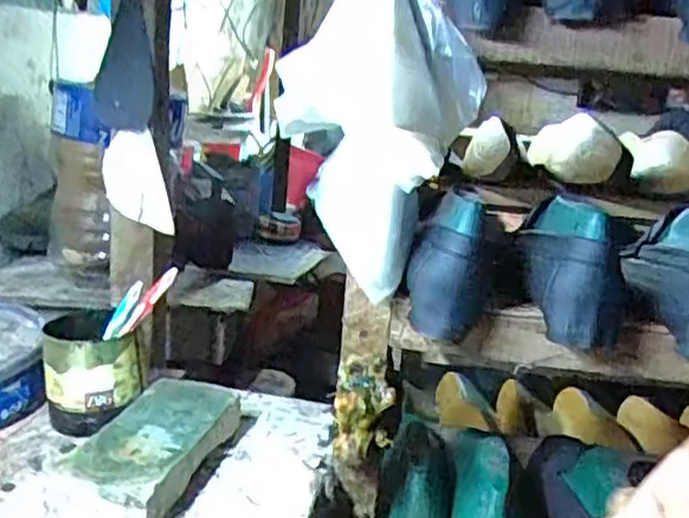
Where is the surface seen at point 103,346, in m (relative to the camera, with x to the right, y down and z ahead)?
(-0.216, 0.078, 0.681)

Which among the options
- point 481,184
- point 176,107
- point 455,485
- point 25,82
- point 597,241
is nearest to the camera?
point 597,241

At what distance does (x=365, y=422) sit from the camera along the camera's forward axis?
25.29 inches

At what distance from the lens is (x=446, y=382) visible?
119.8 cm

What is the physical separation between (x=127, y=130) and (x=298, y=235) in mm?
612

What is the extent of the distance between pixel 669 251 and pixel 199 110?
109.4 centimetres

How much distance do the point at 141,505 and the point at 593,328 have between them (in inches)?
14.52

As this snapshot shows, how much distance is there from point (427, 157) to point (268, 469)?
0.306 m

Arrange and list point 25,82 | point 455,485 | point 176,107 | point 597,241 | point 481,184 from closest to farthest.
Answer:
point 597,241, point 455,485, point 481,184, point 176,107, point 25,82

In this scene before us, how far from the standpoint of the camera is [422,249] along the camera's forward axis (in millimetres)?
640

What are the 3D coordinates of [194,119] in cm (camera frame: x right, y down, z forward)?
(-30.5, -28.5, 152.6)

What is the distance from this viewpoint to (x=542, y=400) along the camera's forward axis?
1.174 meters

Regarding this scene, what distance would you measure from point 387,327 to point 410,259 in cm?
6.4

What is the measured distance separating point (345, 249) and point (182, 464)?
8.62 inches

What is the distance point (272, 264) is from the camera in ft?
4.038

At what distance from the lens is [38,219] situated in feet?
4.057

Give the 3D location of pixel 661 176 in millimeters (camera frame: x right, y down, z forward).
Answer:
(419, -109, 964)

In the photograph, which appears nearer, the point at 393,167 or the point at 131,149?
the point at 393,167

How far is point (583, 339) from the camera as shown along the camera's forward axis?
589 mm

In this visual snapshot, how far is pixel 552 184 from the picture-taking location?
3.368 feet

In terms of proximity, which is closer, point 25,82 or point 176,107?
point 176,107

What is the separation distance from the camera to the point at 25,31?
47.51 inches

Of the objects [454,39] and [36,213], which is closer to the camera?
[454,39]
